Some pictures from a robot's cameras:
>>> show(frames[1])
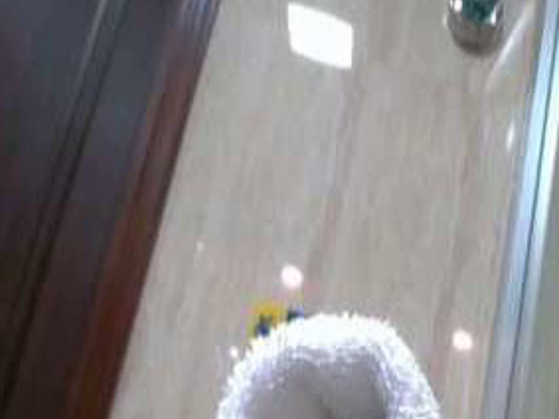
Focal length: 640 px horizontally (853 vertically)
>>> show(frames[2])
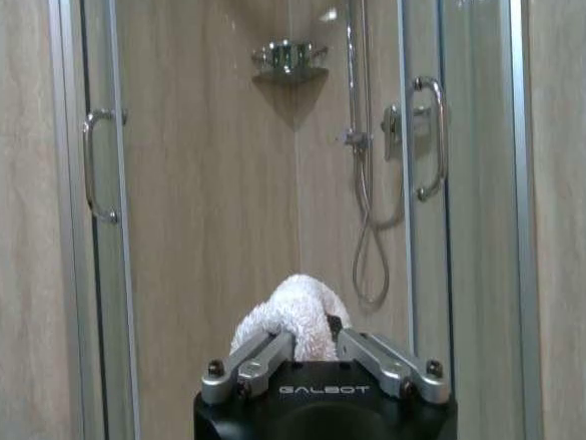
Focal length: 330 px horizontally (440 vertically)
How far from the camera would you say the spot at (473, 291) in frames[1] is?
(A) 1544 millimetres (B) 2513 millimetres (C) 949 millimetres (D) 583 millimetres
(C) 949 millimetres

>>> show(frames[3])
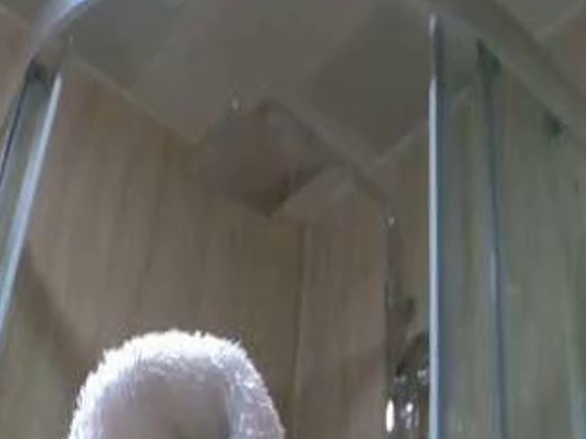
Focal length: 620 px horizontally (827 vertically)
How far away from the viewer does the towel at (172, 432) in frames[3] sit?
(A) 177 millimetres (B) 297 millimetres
(A) 177 millimetres

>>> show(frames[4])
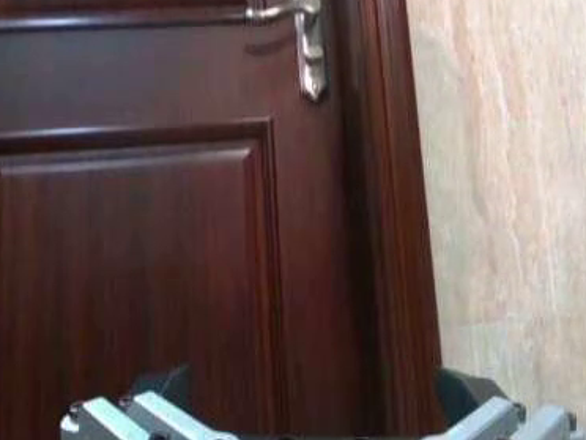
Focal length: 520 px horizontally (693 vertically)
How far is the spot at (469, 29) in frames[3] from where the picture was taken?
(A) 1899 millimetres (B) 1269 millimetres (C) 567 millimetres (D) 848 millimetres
(D) 848 millimetres

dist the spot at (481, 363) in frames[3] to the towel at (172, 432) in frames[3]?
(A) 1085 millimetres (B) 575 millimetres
(B) 575 millimetres

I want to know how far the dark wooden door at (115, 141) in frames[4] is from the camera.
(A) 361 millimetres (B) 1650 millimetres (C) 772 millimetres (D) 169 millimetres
(C) 772 millimetres

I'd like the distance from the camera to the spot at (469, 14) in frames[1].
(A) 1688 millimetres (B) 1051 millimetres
(B) 1051 millimetres

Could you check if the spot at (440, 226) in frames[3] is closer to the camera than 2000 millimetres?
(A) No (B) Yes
(B) Yes

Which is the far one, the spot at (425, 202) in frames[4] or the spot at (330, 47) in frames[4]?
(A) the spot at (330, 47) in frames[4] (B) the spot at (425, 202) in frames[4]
(A) the spot at (330, 47) in frames[4]

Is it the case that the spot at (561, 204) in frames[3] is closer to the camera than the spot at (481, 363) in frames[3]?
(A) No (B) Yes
(A) No

